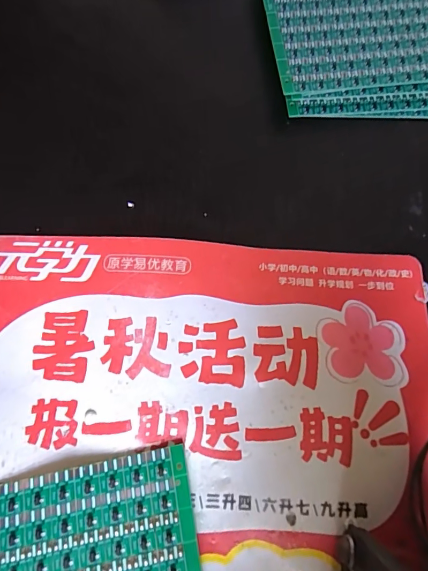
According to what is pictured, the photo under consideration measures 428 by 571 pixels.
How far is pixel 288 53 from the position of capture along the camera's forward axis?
0.167 meters

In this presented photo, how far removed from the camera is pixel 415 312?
0.501ft

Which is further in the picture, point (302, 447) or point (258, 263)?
point (258, 263)

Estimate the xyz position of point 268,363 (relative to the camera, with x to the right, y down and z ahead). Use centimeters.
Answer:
(2.2, 3.0, 14.8)

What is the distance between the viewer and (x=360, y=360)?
5.83 inches

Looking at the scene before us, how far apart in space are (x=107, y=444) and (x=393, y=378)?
0.111 meters

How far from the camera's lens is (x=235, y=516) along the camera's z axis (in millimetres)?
137

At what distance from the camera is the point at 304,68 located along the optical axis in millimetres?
165

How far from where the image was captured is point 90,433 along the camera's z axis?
0.471 ft

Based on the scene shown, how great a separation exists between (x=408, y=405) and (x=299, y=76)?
0.148 meters

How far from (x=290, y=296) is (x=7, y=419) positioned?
4.65 inches

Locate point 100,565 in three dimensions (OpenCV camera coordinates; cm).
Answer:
(-3.7, 9.2, 13.2)

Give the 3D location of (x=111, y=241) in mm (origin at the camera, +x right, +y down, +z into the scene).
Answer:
(-43, -19, 158)

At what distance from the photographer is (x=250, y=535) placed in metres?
0.136

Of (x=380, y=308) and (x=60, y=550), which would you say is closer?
(x=60, y=550)

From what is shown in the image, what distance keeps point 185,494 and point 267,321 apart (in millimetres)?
69

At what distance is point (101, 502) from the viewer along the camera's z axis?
13.6cm

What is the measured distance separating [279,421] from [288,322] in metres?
0.038

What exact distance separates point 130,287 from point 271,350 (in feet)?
0.204

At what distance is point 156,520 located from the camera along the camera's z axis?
0.440 feet

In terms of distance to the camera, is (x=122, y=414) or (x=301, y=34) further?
(x=301, y=34)
